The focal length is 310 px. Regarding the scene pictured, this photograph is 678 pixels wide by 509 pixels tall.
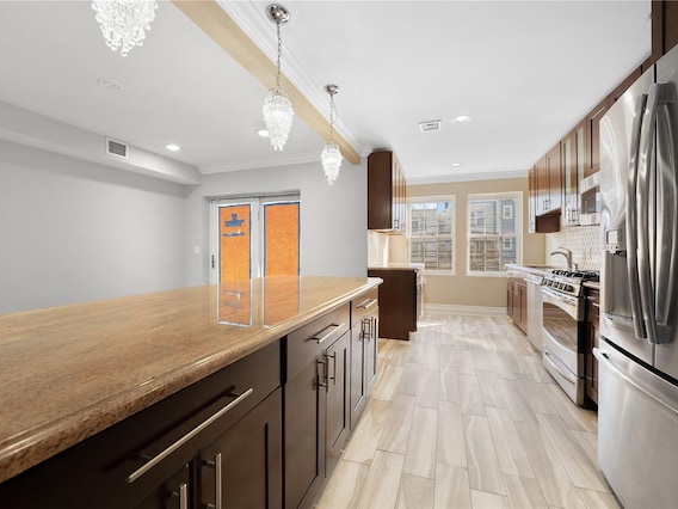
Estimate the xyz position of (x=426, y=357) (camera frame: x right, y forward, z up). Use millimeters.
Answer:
(959, 3275, -1119)

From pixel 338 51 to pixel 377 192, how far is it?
2044 mm

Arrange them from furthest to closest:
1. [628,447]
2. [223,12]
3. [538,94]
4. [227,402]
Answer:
[538,94] > [223,12] > [628,447] > [227,402]

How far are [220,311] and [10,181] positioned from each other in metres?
3.64

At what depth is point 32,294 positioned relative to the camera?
3.44 metres

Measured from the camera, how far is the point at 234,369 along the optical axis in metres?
0.80

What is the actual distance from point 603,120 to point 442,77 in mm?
1289

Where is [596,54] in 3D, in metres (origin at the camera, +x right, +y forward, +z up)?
(1.82, 2.07, 1.41)

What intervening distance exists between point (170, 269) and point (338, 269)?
2.77 meters

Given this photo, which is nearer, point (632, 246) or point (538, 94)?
point (632, 246)

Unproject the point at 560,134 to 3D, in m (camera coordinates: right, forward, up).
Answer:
(2.58, 3.43, 1.39)

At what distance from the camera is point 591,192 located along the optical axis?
2.68 meters

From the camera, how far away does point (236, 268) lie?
16.8 feet

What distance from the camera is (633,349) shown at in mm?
1216

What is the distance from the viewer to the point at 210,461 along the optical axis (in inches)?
28.6

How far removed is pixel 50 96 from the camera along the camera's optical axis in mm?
2827

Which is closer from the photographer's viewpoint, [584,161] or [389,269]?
[584,161]

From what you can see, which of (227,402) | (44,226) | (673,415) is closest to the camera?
(227,402)

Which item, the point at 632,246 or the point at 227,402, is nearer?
the point at 227,402

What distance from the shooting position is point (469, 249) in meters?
5.56

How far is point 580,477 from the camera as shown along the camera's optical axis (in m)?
1.51

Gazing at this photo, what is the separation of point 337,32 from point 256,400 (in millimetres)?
2121

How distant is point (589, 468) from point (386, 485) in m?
1.10
